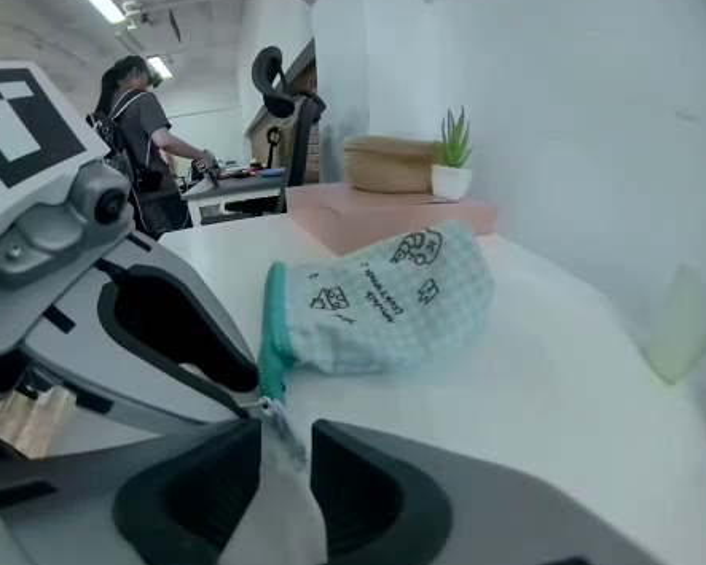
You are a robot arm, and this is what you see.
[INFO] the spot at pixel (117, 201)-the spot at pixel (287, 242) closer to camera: spot at pixel (117, 201)
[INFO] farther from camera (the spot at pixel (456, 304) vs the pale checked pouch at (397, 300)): pale checked pouch at (397, 300)
